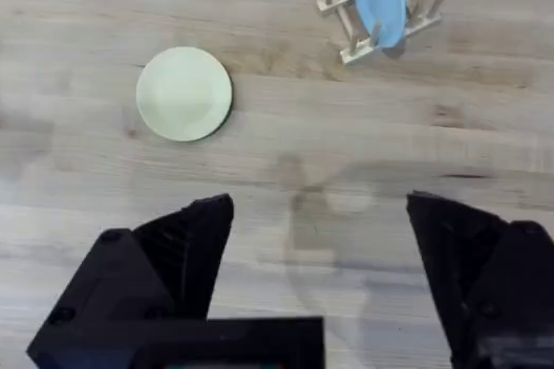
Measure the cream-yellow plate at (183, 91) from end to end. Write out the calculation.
True size ≈ 11.5 cm
Opposite edges: (136, 94), (231, 94)
Size in pixels = 231 - 136 = 95 px
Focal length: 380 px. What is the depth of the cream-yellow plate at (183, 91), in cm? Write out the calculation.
Depth = focal length · true size / size in pixels = 380 · 11.5 / 95 = 46.0 cm
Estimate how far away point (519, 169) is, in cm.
46.2
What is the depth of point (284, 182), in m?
0.46
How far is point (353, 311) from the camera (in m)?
0.46
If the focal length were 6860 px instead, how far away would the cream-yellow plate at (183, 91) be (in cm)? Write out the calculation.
Depth = focal length · true size / size in pixels = 6860 · 11.5 / 95 = 830.4 cm
